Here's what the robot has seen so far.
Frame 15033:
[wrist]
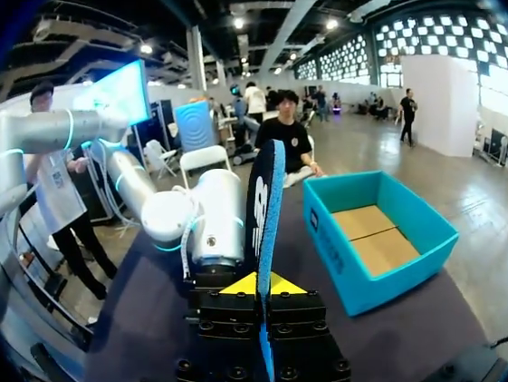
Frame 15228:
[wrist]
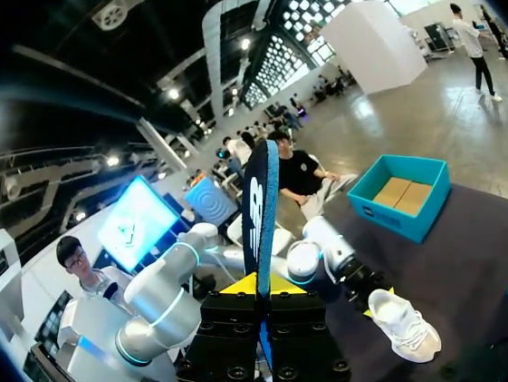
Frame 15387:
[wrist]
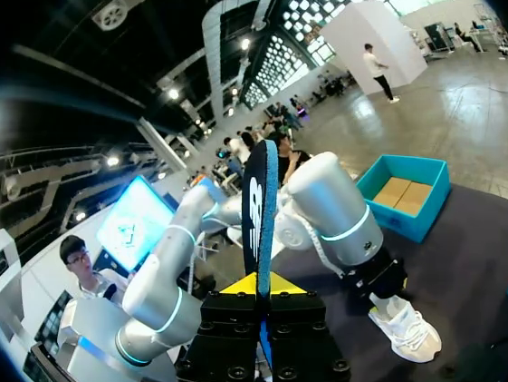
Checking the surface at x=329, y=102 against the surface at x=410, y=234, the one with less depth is the surface at x=410, y=234.
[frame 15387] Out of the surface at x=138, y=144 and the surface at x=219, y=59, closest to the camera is the surface at x=219, y=59.
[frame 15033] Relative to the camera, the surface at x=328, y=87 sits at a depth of 6.34 m.
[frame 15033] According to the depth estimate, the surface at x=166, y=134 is 4.34 m from the camera.
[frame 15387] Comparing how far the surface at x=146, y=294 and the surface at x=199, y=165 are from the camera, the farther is the surface at x=199, y=165.
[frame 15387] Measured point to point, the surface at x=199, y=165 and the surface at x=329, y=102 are 5.90 m apart.
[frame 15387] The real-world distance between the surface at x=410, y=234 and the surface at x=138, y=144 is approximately 8.00 m.
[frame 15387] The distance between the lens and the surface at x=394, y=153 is 2.12 m.
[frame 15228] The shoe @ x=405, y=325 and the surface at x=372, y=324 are 0.18 m apart.
